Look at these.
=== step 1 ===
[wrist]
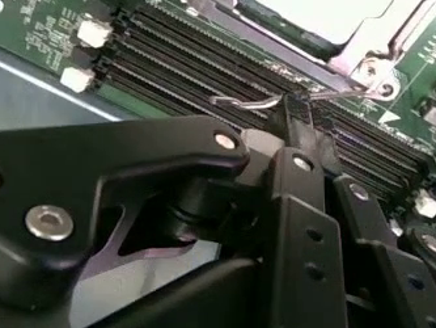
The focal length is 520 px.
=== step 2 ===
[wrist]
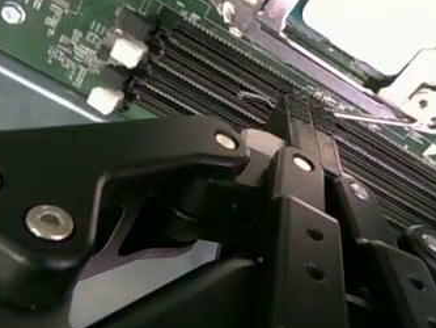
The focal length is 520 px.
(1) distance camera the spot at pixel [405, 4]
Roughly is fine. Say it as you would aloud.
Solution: One hundred fifty-four millimetres
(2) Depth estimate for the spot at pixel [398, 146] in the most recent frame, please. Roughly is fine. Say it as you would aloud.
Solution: One hundred ninety-four millimetres
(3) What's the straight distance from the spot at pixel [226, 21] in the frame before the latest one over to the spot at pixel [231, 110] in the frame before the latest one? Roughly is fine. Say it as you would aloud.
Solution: Thirty-seven millimetres
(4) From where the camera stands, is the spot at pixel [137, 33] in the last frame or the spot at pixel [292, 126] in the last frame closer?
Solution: The spot at pixel [292, 126] in the last frame
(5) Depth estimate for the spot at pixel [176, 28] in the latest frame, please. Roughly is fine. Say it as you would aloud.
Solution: One hundred seventy-two millimetres
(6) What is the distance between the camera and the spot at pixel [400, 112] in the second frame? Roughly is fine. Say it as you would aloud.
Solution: One hundred eighty-two millimetres
